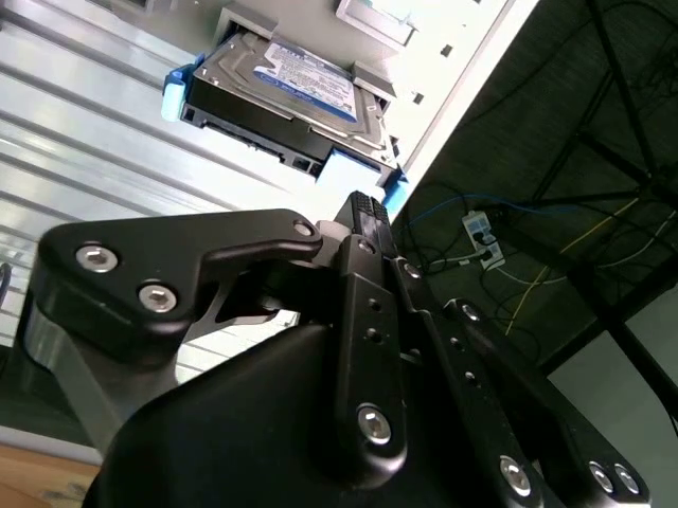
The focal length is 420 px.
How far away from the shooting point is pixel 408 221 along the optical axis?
4.504ft

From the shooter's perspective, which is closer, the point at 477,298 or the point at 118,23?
the point at 118,23

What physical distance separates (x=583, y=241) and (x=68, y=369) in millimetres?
1585

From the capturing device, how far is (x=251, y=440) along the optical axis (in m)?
0.061

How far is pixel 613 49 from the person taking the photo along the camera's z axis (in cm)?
107.6

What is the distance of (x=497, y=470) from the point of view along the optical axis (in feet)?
0.217

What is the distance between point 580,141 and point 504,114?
0.227m

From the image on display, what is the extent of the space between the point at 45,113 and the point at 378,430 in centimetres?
39.3

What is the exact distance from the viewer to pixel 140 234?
8.2 cm

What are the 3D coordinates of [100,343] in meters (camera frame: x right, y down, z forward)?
(-0.039, 0.015, 0.069)

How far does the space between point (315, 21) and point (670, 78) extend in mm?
1265

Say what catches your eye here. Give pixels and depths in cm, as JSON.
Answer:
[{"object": "ribbed metal worktop", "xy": [74, 159], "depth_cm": 36.0}]

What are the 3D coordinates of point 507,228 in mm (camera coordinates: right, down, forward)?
(552, -77, 1353)

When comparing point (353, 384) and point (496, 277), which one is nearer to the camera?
point (353, 384)

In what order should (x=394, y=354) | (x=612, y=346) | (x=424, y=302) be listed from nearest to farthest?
(x=394, y=354) < (x=424, y=302) < (x=612, y=346)

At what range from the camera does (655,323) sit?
1.377 m

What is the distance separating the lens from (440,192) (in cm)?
131.0

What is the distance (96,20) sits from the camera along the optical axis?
30.0cm
